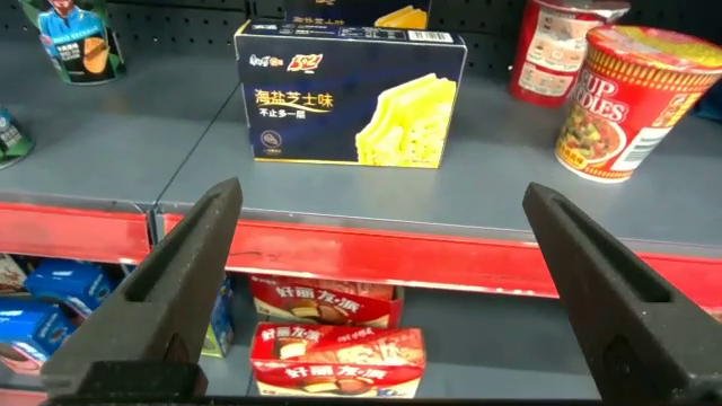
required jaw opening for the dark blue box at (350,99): 10.4 cm
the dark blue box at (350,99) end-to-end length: 15.6 cm
